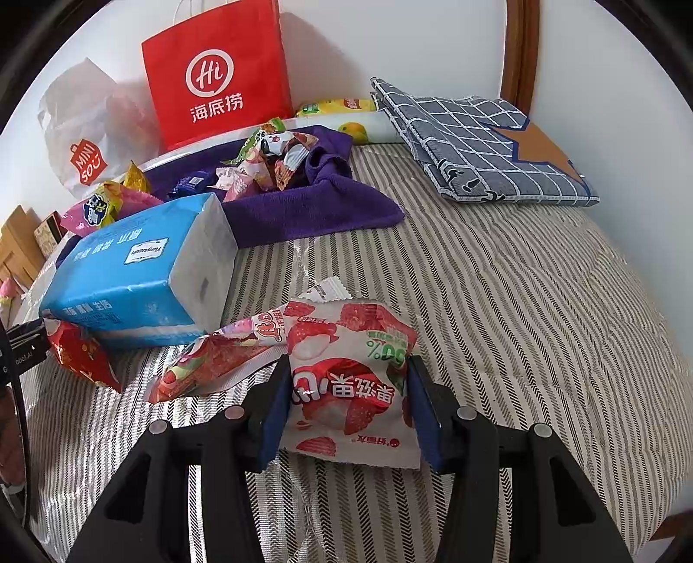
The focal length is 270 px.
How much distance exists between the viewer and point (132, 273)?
98mm

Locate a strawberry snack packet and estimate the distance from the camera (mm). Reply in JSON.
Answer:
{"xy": [351, 381], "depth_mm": 95}

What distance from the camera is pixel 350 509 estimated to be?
0.083 metres

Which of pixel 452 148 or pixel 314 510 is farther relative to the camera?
pixel 452 148

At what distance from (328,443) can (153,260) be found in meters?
0.115

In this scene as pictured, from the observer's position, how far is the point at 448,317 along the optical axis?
0.146 metres

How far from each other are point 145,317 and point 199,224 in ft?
0.191

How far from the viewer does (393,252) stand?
182 mm

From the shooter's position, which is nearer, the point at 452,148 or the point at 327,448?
the point at 327,448

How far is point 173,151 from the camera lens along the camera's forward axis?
0.985 feet

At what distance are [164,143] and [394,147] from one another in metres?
0.422

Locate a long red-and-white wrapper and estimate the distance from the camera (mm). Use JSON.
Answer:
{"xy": [216, 364], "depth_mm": 116}

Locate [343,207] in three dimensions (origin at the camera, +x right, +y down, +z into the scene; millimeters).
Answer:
(-7, -64, 189)

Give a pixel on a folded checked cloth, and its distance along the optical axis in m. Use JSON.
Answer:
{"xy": [476, 143], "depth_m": 0.270}

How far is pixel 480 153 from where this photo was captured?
25.1 cm

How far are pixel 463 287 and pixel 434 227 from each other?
0.211 ft

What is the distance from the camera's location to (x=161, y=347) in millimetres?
134

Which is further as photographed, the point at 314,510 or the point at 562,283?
the point at 562,283

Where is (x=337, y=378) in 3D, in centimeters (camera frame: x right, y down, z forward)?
(-0.6, 3.1, 9.5)

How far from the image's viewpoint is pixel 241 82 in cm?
27.8
